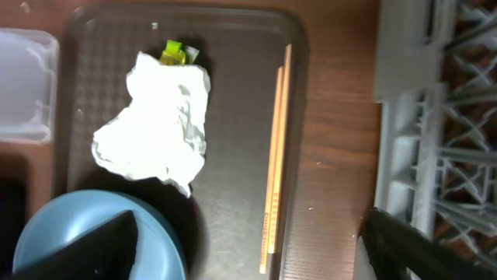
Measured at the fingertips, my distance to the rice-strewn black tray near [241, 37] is 0.25 metres.
